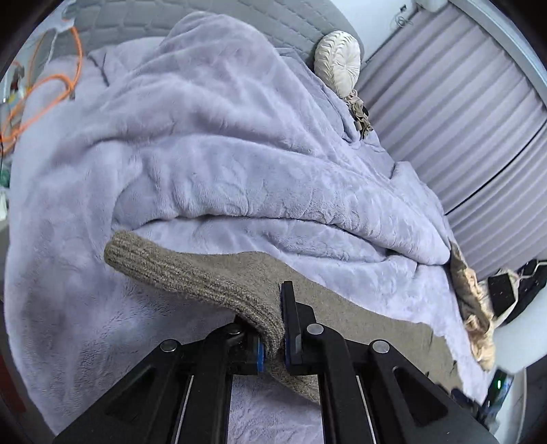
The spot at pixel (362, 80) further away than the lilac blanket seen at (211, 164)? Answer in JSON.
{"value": true}
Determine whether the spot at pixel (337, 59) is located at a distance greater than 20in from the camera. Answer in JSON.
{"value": true}
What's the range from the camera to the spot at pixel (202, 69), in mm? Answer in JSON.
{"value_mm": 170}
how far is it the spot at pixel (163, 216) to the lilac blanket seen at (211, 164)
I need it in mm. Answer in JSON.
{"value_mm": 56}
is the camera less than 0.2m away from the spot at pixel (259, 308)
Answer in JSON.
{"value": true}
